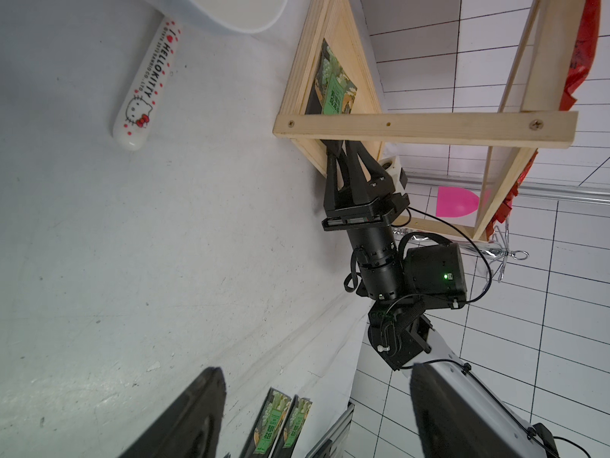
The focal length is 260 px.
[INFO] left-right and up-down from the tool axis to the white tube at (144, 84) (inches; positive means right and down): [-3.9, -3.6]
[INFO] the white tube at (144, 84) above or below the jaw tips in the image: above
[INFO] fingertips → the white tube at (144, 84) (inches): 6.8
